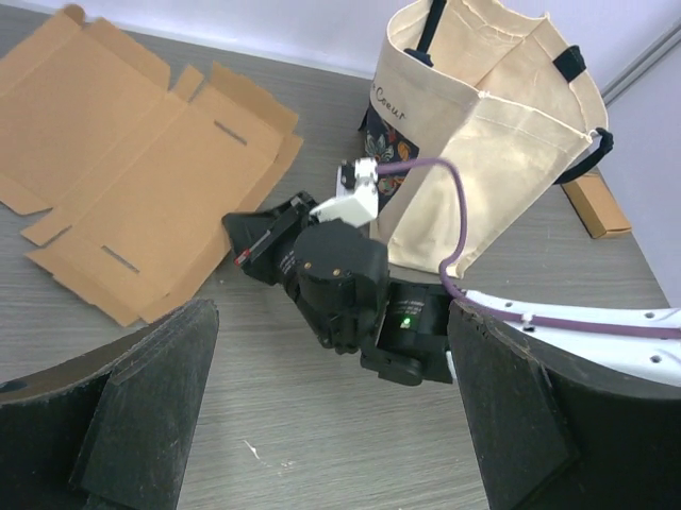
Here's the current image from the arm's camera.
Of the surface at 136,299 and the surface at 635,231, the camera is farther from the surface at 635,231.
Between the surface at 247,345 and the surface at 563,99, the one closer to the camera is the surface at 247,345.
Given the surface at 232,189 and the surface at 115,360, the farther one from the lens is the surface at 232,189.
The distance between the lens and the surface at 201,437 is 40.7 centimeters.
